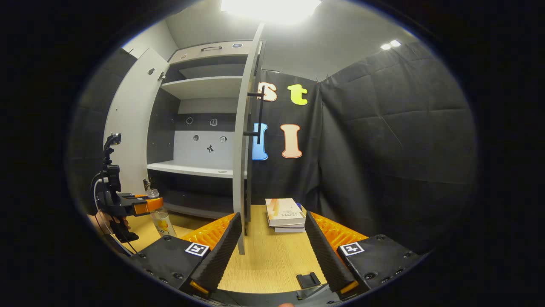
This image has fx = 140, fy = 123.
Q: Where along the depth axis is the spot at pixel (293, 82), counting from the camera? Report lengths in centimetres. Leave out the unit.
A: 116.7
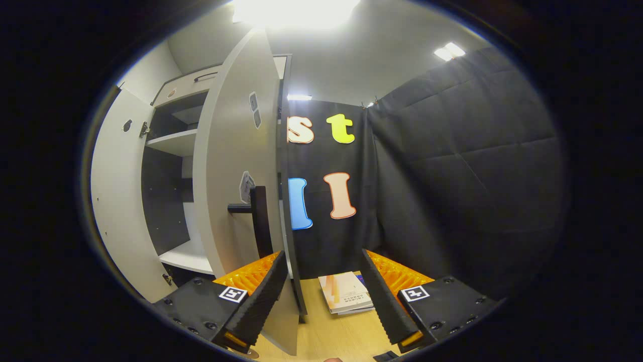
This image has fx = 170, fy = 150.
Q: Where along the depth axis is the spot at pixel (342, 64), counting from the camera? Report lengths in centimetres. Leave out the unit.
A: 93.6
